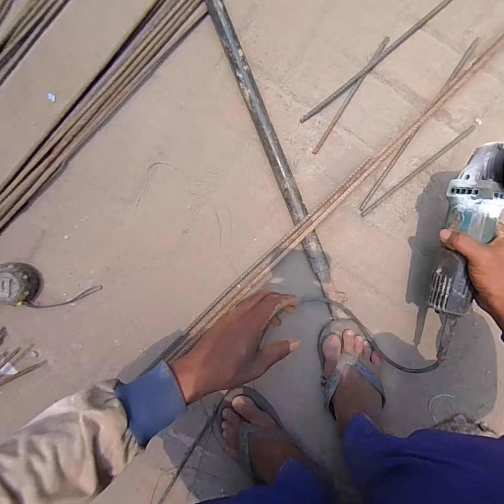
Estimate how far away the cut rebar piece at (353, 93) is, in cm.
54.5
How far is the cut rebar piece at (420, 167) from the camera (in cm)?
55.3
